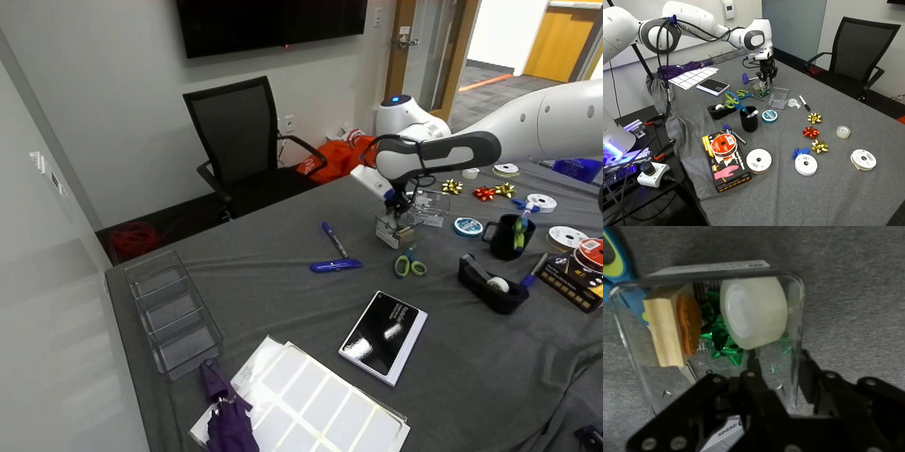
Prompt: How much distance separates the camera from the green bow at (730, 353) (inches)?
Response: 8.0

Prompt: Which of pixel (870, 325) and pixel (779, 437) is at the greater distance from the camera?
Response: pixel (870, 325)

Prompt: What distance separates the tape roll at (762, 312) from the camera (inches)?
Response: 5.6

Prompt: What's the camera's distance to pixel (762, 421) (inches)?
Response: 3.3

Prompt: Estimate the camera's range to pixel (720, 252). Answer in inches.
Response: 7.0

